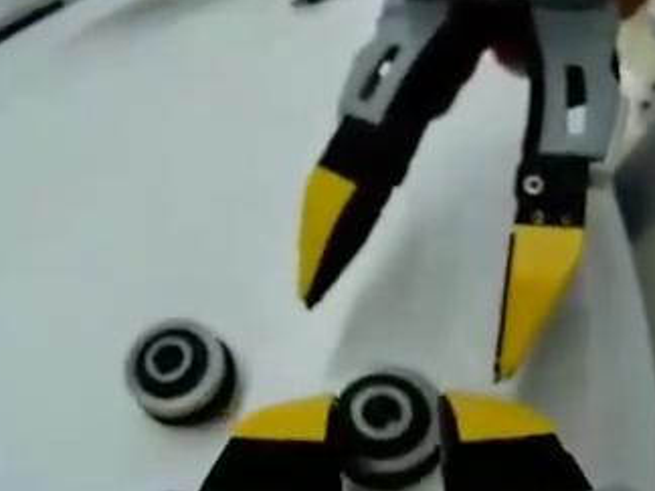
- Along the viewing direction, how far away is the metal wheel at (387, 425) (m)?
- 0.130 metres
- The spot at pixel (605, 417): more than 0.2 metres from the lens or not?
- no
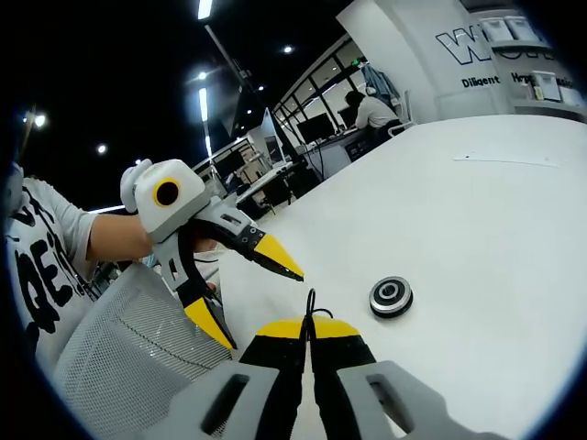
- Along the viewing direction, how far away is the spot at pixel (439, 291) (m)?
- 0.144 metres
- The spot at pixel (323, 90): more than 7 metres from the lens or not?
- no
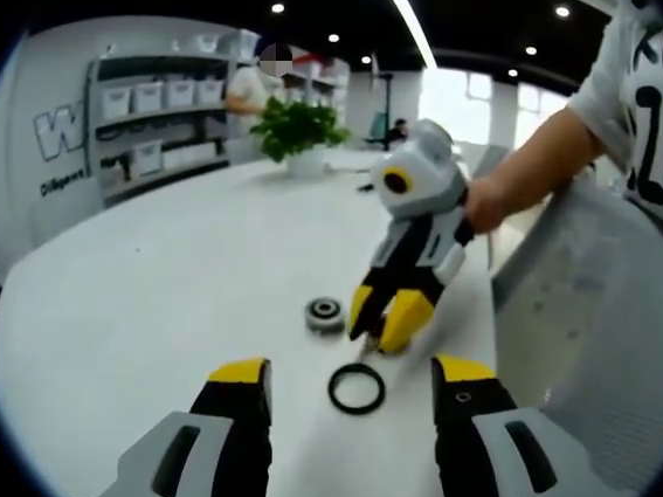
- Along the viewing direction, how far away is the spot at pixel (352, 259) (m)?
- 0.365 metres
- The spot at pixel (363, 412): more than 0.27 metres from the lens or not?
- no
